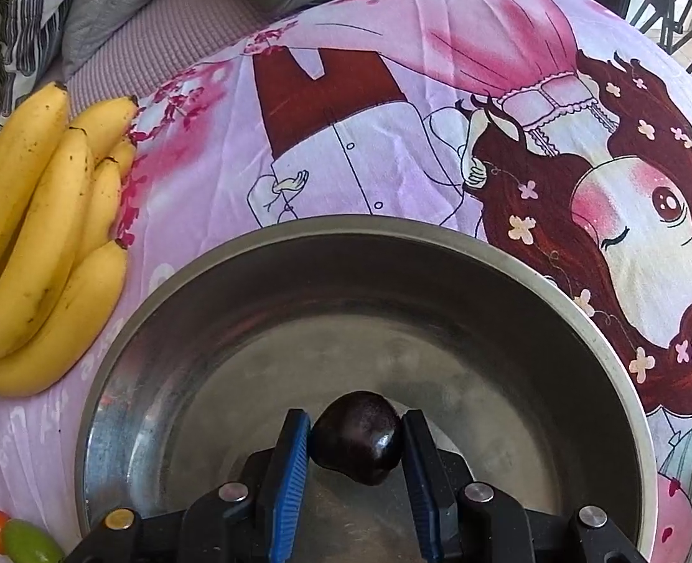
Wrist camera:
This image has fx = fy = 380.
The surface at (609,115) is at a depth of 6.2 inches.
Along the optical axis, the surface at (55,446) is offset behind the surface at (554,393) by 2.1 inches.
The surface at (671,346) appears at a camera distance of 4.6 inches.
From where the picture was taken, the surface at (407,530) is about 4.9 inches away.
Seen from the camera, the surface at (578,141) lies at a depth of 6.2 inches.
The vector from the surface at (671,346) to the surface at (609,115) has a length of 5.0 inches.
From the look of it, the surface at (601,394) is 4.0 inches from the camera.
